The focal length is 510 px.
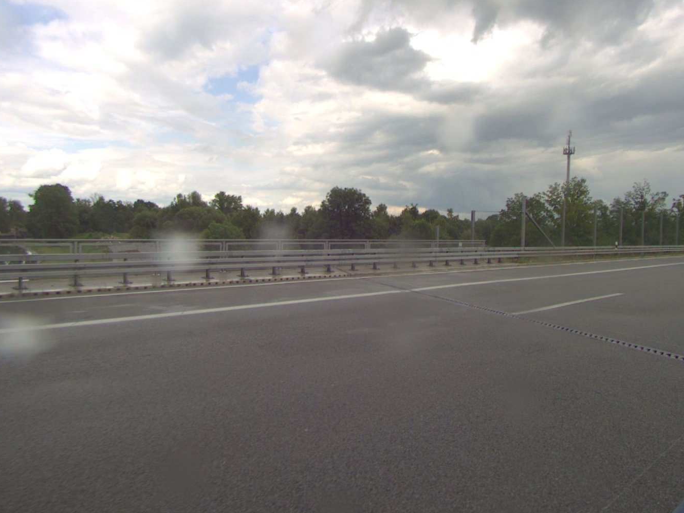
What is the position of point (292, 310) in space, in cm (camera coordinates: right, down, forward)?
(-95, 98, 961)

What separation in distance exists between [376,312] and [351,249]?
35.5 ft

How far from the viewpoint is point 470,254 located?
2605cm

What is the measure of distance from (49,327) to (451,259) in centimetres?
2070

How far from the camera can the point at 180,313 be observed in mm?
8919

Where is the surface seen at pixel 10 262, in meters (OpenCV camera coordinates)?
(-7.97, 0.16, 11.67)

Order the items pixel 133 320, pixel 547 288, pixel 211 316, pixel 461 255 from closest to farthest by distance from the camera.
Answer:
1. pixel 133 320
2. pixel 211 316
3. pixel 547 288
4. pixel 461 255

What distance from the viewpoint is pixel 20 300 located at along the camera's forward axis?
10301 mm

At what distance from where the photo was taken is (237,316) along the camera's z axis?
879cm

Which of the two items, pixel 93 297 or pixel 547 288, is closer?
pixel 93 297

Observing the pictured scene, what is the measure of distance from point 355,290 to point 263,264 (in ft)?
15.2

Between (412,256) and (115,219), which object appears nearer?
(115,219)

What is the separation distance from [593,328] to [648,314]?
2505 millimetres

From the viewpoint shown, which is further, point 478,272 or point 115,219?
point 478,272

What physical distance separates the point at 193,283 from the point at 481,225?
22013mm

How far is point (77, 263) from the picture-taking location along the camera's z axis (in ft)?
41.8

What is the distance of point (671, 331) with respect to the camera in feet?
27.4

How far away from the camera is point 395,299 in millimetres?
11638

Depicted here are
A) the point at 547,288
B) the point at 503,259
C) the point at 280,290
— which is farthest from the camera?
the point at 503,259

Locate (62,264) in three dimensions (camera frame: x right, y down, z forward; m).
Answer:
(-7.16, 0.22, 12.55)

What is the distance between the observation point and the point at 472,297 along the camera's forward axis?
12.3 m

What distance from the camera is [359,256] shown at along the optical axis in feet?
67.0

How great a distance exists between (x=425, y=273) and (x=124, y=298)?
1183 centimetres
